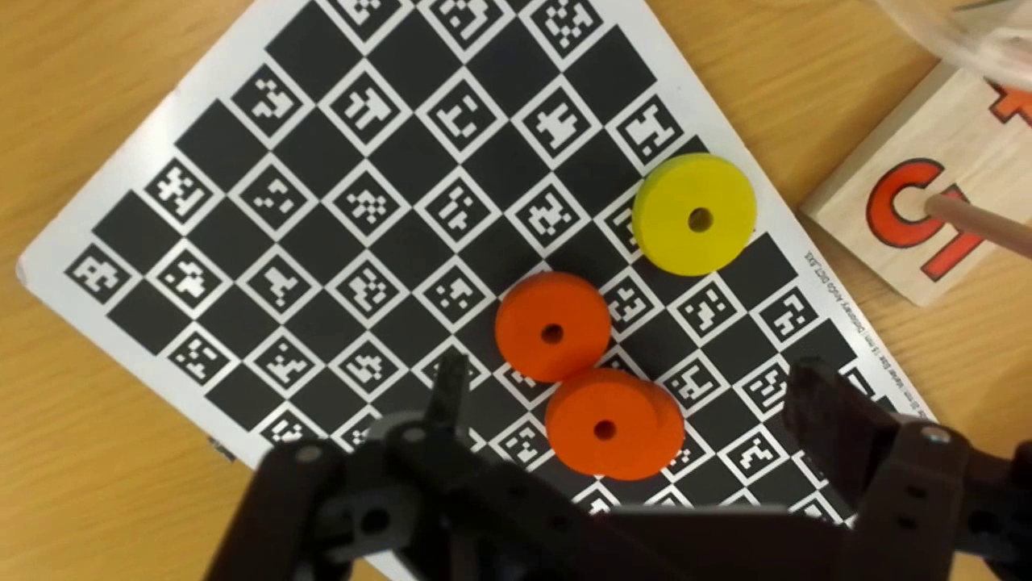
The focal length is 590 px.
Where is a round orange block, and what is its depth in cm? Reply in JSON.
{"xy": [553, 311], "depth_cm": 18.6}
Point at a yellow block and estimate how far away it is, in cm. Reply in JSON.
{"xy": [693, 220], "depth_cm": 18.3}
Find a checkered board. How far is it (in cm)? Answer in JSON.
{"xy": [392, 158], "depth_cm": 17.8}
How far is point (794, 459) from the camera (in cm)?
22.1
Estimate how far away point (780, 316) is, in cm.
20.0
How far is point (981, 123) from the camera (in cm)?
17.2
